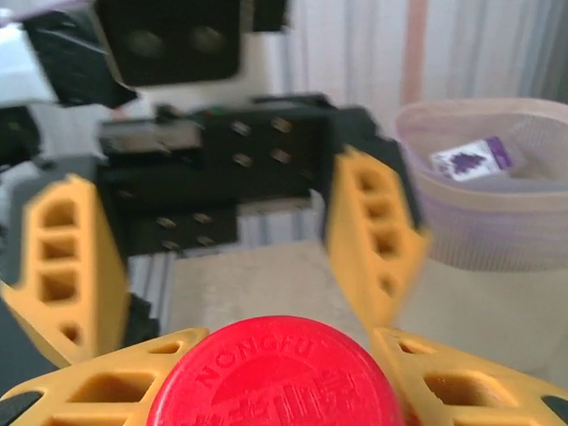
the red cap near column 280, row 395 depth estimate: 5 cm.
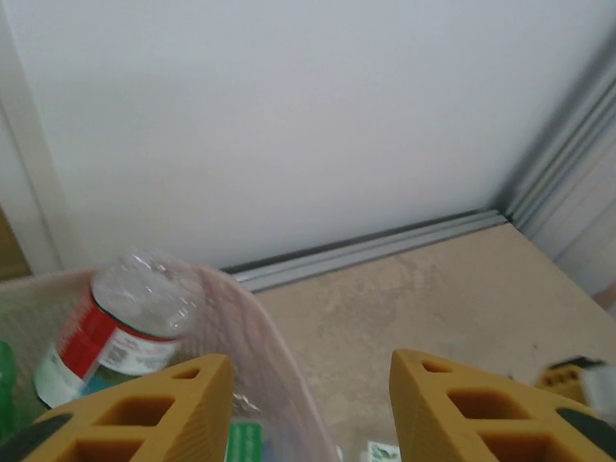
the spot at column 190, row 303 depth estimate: 22 cm.
